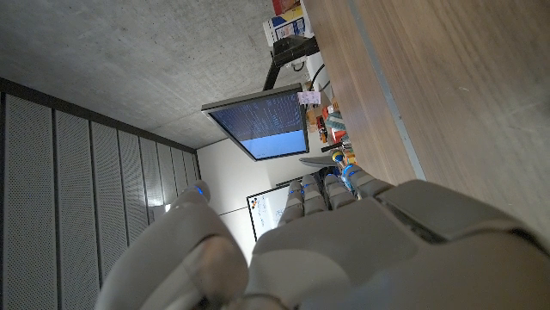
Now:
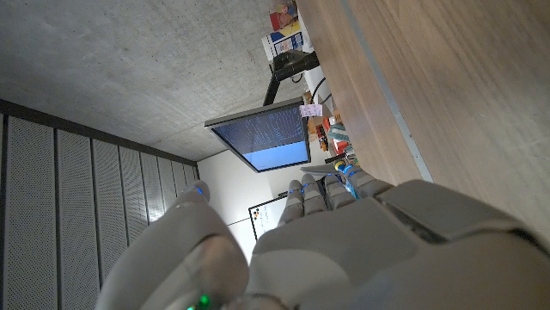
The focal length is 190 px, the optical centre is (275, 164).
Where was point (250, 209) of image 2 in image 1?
[248, 198]
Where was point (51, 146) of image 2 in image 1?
[50, 127]
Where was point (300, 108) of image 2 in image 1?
[298, 94]
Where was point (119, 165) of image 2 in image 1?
[118, 151]
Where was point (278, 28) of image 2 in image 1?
[280, 13]
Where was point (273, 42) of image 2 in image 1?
[274, 27]
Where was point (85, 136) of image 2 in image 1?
[83, 118]
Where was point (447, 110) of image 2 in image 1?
[433, 87]
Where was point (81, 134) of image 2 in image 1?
[79, 116]
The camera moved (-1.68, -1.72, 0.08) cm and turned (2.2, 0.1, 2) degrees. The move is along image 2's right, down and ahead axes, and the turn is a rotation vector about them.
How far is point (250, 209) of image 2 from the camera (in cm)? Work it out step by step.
Match in image 1: (248, 198)
Lens distortion: small
Corrected for the turn = (248, 198) rotated by (-2.2, -0.1, -2) degrees = (249, 207)
Shift in y = 207 - 209 = -2 px, too small to triangulate
Depth ≈ 210.2 cm
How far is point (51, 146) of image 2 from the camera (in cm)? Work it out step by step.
Match in image 1: (50, 127)
Lens distortion: small
Corrected for the turn = (50, 127) rotated by (-2.2, -0.1, -2) degrees = (50, 142)
Shift in y = 142 - 146 = -4 px, too small to triangulate
Depth ≈ 119.6 cm
